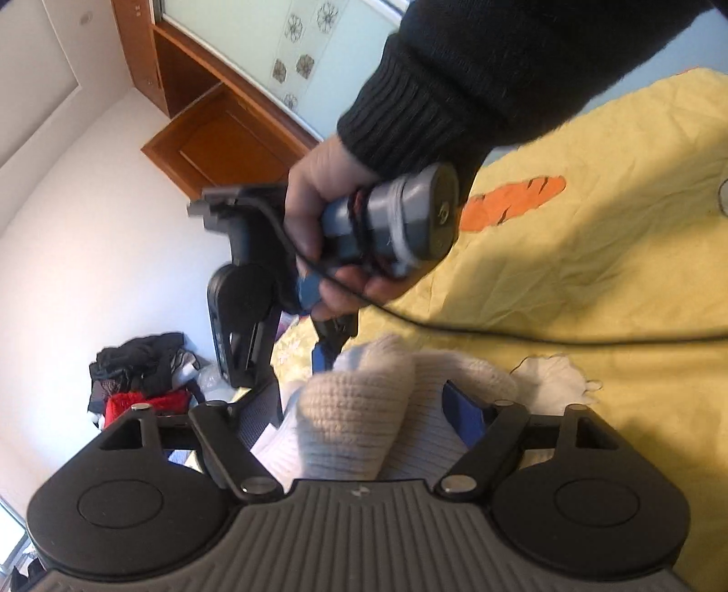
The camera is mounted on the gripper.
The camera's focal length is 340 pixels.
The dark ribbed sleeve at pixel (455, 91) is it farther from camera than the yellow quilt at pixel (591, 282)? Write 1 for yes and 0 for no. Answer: 0
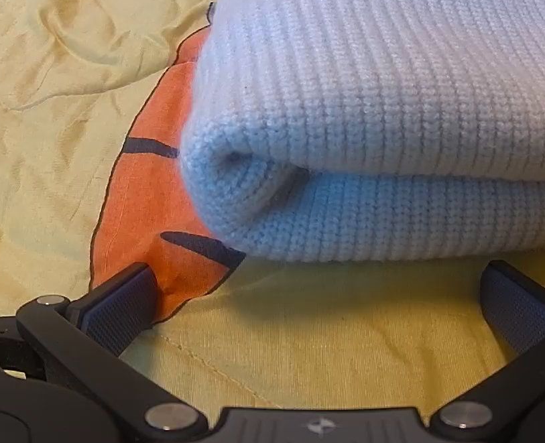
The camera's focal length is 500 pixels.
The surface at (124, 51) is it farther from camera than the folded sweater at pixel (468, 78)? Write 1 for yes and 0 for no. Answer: 1
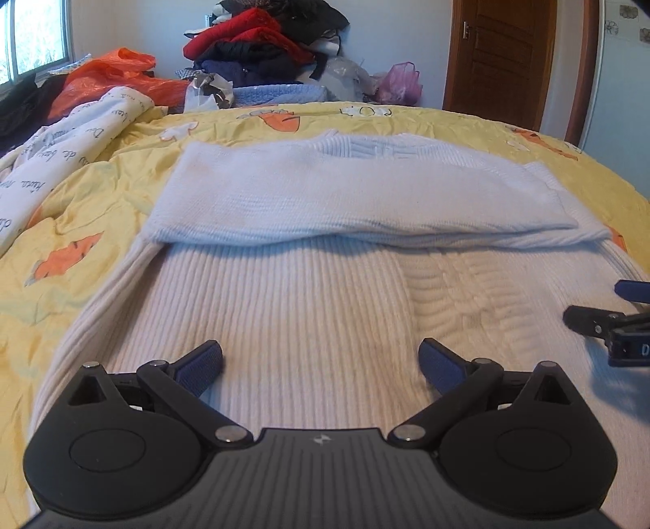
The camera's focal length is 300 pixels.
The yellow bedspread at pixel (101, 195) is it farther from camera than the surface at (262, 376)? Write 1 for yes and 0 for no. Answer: 1
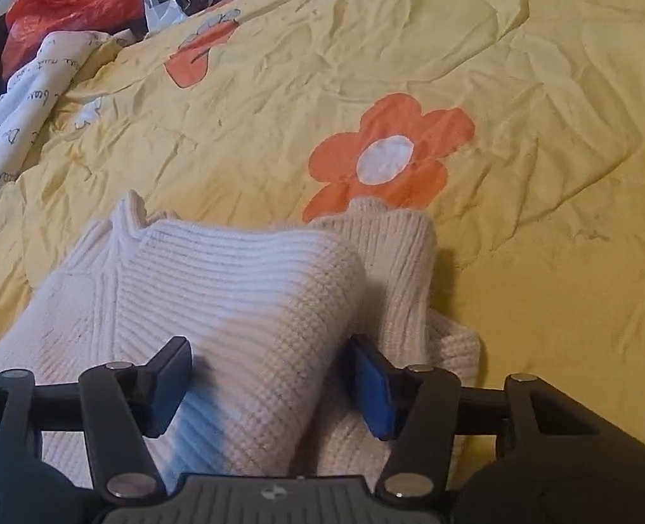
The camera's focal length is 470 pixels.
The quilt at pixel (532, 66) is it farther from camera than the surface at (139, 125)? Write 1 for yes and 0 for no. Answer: 0
